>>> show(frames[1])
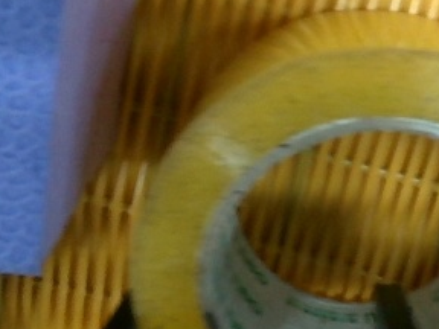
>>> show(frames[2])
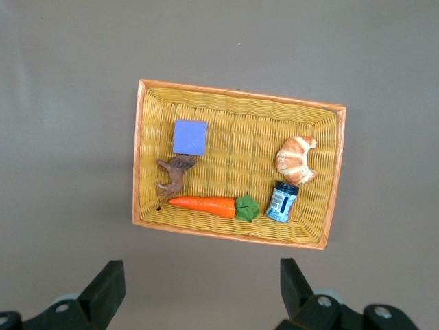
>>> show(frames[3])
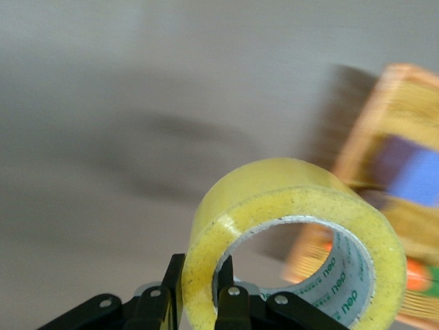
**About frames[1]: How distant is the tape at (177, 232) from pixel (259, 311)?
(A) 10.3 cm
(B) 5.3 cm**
B

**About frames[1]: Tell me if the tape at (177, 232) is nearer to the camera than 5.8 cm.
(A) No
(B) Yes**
A

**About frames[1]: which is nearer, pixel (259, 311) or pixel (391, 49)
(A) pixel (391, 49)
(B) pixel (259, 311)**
A

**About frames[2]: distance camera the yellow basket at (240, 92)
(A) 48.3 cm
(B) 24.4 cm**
A

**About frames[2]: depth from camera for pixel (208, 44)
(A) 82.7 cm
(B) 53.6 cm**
B

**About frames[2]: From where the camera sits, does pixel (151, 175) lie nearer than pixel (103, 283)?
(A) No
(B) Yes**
A

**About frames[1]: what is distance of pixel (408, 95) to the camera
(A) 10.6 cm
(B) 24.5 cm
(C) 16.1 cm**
A

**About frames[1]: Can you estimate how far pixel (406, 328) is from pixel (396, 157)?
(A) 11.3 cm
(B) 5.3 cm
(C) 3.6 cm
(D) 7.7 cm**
B

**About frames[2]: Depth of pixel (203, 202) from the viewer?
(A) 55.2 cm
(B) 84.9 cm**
A

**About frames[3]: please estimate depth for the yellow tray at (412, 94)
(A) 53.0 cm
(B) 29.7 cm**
B

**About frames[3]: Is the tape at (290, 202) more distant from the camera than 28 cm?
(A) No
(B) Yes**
A

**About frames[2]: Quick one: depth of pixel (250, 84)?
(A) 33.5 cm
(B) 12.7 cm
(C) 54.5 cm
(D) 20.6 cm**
C

